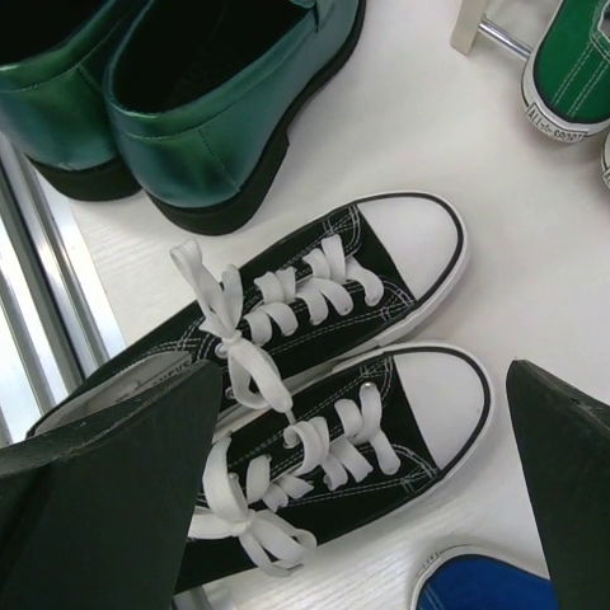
If the blue sneaker seen at (464, 577) were exchanged with the glossy dark green loafer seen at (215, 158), would the blue sneaker seen at (464, 577) have to travel rightward in the camera's view? Answer in JSON. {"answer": "no"}
To correct an aim that landed on the black sneaker seen at (339, 289) when the blue sneaker seen at (464, 577) was the target, which way in the image should it move, left or right? Answer in JSON. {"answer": "right"}
Between the claim that the glossy dark green loafer is further left than the black sneaker seen at (339, 289) and the claim that the black sneaker seen at (339, 289) is further left than the glossy dark green loafer, which is correct, the first claim or the second claim? Answer in JSON. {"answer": "the first claim"}
